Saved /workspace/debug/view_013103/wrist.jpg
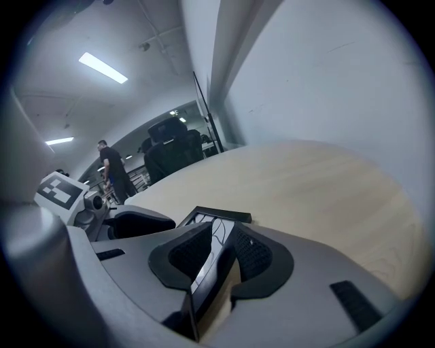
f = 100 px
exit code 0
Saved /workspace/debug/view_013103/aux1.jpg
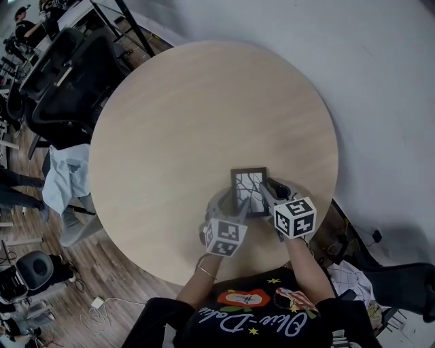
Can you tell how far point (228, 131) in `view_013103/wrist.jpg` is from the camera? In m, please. 1.70 m
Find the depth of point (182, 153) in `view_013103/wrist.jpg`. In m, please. 0.85 m
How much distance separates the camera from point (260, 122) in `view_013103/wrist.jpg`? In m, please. 0.68 m
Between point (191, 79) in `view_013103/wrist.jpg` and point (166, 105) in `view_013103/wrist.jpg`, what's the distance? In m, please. 1.03 m
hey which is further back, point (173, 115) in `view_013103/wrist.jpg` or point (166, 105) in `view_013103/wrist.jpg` Point (173, 115) in `view_013103/wrist.jpg`
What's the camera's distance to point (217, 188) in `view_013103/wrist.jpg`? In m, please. 0.29 m
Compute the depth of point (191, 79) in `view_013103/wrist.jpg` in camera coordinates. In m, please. 2.20 m
